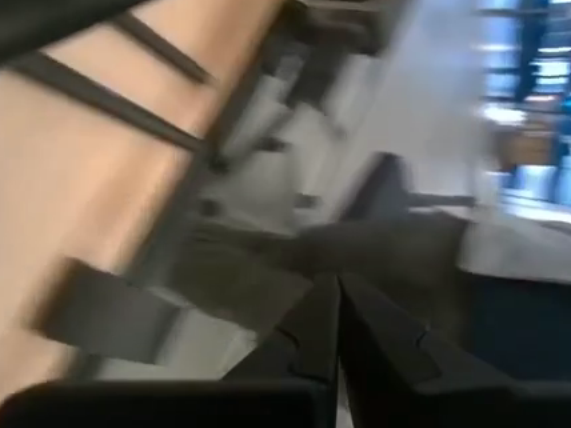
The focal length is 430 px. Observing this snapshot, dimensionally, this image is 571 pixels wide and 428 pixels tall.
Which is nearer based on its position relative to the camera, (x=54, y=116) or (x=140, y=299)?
(x=54, y=116)

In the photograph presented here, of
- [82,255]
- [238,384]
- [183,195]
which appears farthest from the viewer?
[183,195]

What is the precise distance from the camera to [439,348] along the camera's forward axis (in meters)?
0.066

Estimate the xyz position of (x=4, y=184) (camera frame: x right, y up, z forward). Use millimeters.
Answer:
(-77, 8, 122)

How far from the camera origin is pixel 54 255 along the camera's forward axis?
139 millimetres

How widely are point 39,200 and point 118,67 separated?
0.049 meters

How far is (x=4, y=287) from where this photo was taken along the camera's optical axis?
0.421 feet

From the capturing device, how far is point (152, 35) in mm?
150

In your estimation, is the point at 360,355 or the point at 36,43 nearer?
the point at 360,355

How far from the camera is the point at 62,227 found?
13.9 cm

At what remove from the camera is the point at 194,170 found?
0.181m

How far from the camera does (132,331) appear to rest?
16.3 cm

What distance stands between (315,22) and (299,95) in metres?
0.033

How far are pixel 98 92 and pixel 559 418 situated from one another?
14.2 centimetres

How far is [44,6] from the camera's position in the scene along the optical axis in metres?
0.117

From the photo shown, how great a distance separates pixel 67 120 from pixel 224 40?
0.248ft

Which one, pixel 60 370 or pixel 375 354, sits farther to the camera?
pixel 60 370

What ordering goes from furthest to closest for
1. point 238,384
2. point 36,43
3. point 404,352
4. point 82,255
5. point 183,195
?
point 183,195, point 82,255, point 36,43, point 404,352, point 238,384

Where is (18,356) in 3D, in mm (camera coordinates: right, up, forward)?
(-82, -44, 136)

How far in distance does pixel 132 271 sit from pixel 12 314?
0.042 meters

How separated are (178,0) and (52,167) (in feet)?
0.242

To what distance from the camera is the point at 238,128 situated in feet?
0.647

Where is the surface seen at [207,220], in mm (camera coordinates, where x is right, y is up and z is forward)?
(-35, -3, 196)
